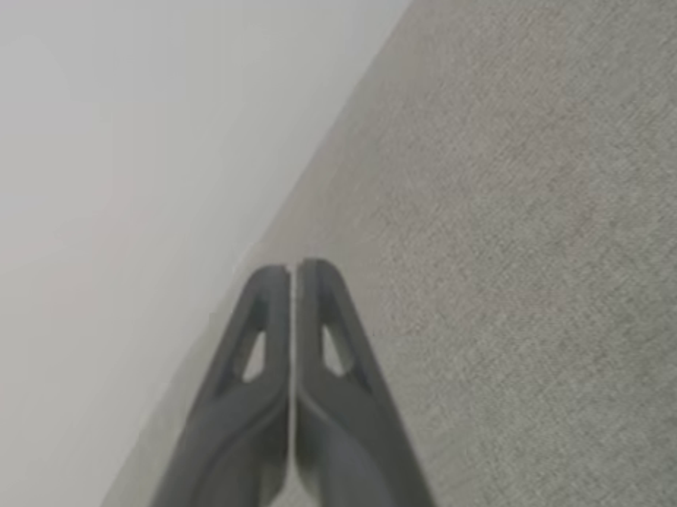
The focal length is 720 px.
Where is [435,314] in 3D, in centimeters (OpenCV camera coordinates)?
(3.4, 2.1, 27.0)

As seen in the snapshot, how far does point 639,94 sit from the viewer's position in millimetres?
215

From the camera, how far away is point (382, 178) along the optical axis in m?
0.346

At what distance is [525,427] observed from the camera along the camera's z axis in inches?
8.59

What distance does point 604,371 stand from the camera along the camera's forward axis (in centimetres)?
19.9

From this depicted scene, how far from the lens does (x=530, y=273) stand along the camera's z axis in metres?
0.232

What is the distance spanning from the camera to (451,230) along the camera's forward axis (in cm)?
27.8

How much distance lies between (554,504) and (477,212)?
0.101m

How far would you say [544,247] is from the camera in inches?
9.09

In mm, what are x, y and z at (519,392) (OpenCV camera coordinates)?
(52, 39, 223)

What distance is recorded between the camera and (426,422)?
10.12 inches

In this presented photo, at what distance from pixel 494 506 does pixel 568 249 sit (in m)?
0.076

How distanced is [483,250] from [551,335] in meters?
0.046

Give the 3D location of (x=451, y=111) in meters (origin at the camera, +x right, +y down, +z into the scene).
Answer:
(0.048, -0.060, 0.309)

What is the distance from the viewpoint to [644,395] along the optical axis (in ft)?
0.615
